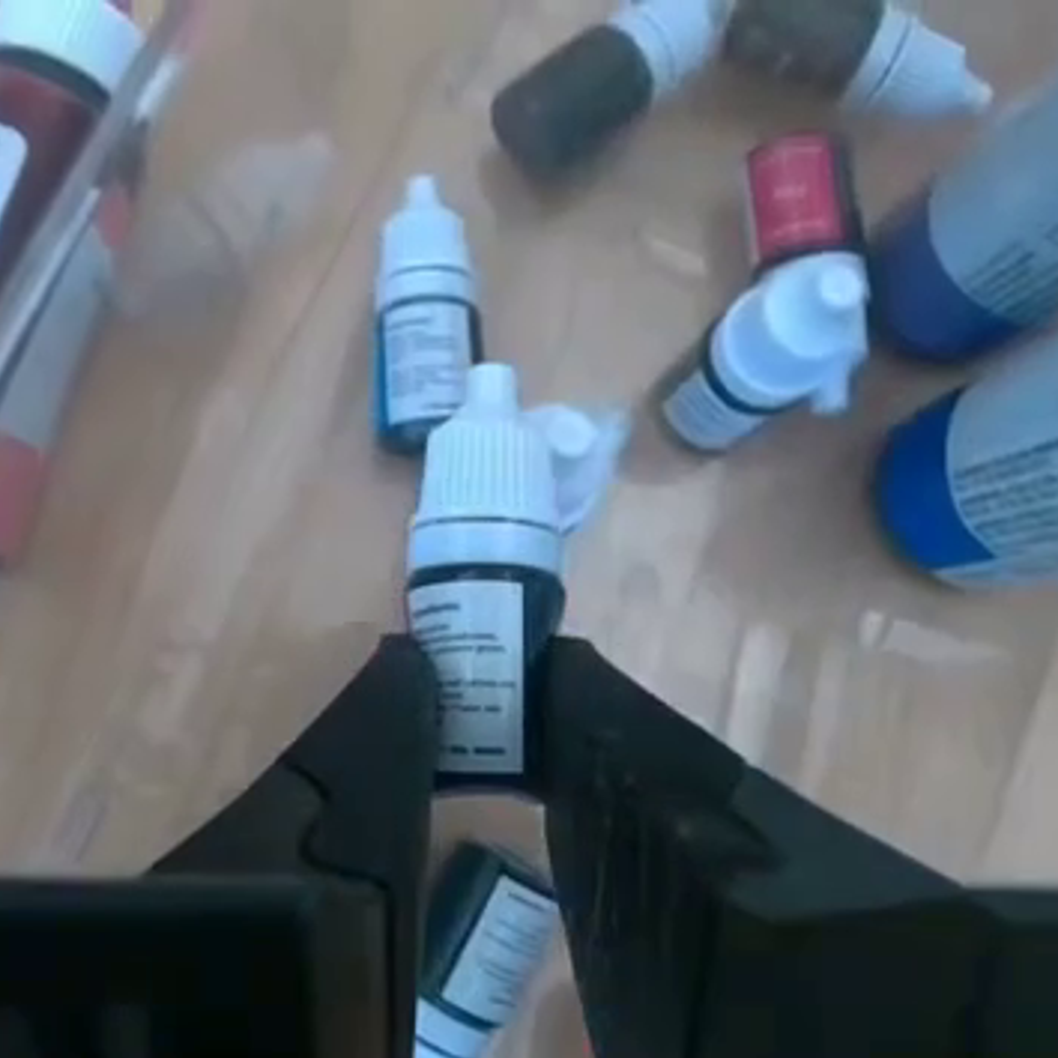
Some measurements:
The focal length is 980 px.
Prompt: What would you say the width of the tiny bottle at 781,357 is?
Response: around 1.9 cm

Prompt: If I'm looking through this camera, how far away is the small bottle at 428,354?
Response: around 15.2 cm

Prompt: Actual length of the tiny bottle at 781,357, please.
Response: around 3.5 cm

